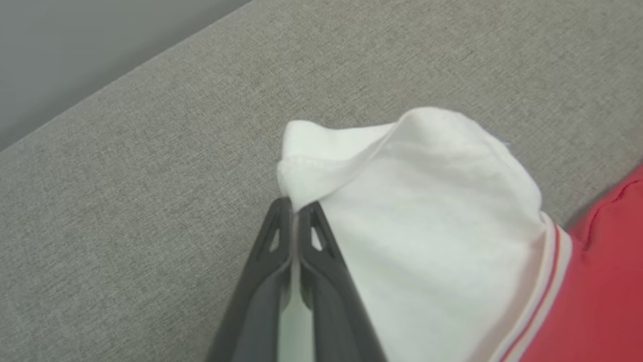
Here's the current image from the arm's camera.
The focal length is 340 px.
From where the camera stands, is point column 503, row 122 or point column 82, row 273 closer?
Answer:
point column 82, row 273
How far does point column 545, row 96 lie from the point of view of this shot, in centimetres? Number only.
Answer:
19.7
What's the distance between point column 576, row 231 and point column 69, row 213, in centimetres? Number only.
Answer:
24.2
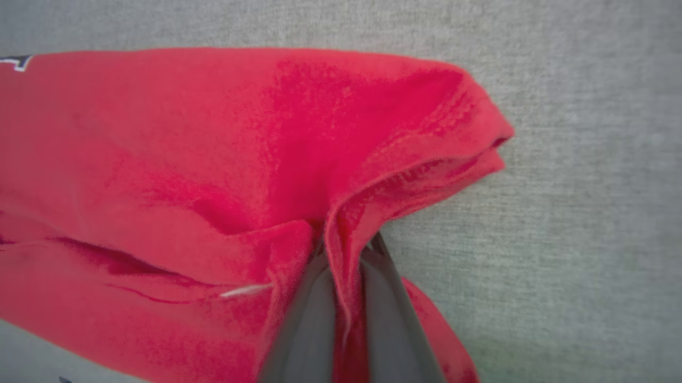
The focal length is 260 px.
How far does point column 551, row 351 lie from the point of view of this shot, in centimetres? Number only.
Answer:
8.3
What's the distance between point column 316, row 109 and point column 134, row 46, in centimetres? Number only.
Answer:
10.2
